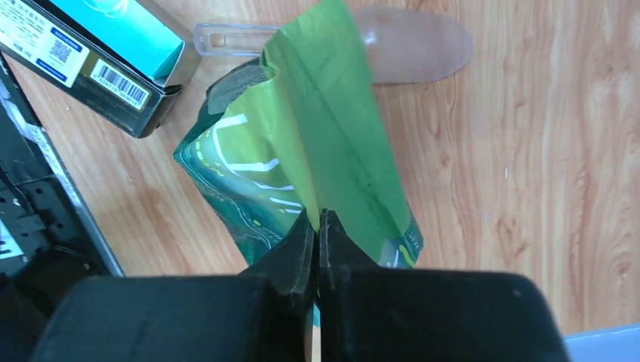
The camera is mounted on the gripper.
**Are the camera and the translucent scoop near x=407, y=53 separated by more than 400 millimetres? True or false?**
false

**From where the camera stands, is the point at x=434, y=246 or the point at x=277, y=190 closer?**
the point at x=277, y=190

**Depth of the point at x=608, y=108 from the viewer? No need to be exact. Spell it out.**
three hundred one millimetres

